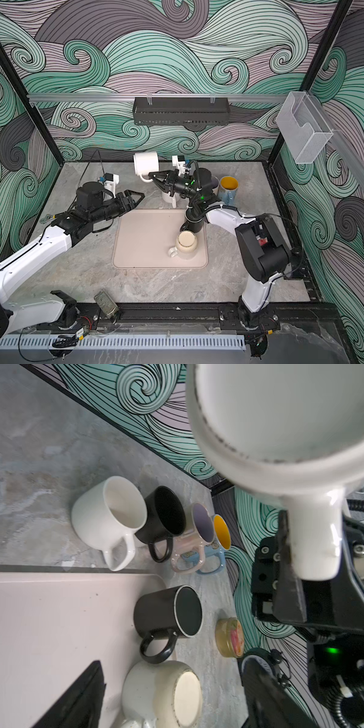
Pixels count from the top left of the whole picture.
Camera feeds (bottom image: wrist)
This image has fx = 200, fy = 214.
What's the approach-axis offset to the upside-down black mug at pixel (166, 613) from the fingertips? 184 mm
